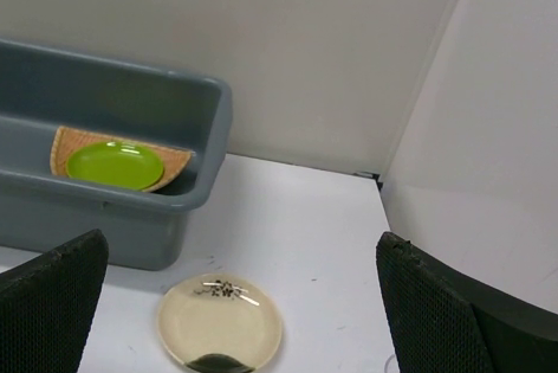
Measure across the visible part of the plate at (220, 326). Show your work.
True size ≈ 15.0 cm
Edges: (157, 325), (281, 325)
Apparent size = 281 - 157 = 124 px
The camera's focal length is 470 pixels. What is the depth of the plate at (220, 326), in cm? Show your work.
Depth = focal length * true size / apparent size = 470 * 15.0 / 124 = 56.9 cm
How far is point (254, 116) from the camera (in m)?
0.880
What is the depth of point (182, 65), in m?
0.825
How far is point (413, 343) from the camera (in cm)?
11.3
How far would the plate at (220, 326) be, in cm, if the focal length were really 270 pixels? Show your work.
Depth = focal length * true size / apparent size = 270 * 15.0 / 124 = 32.7 cm
